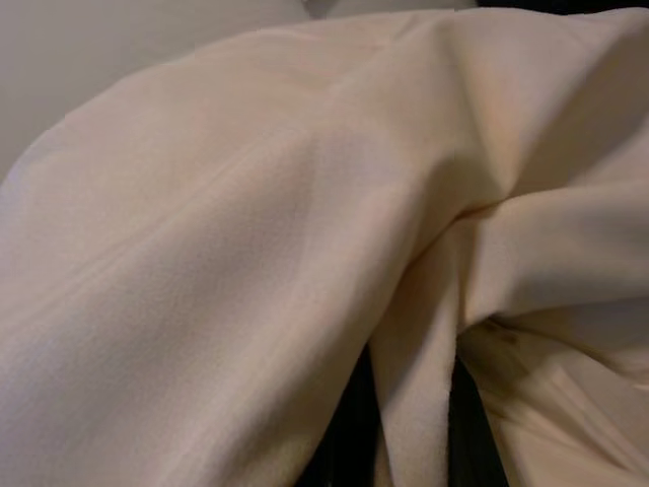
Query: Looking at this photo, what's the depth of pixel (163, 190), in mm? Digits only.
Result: 83
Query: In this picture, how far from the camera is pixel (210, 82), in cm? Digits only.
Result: 11.1
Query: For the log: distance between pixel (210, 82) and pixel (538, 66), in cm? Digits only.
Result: 8.3
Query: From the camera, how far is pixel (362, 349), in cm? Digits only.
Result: 6.6
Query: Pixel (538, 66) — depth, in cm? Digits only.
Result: 9.6
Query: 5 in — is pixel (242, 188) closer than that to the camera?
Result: yes
